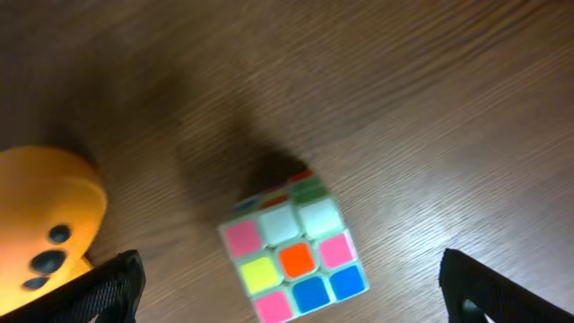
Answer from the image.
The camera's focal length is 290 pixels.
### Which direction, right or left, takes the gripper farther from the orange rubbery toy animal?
Right.

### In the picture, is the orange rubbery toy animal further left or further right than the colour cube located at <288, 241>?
Left.

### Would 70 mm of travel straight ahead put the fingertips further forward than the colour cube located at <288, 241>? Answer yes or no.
Yes.

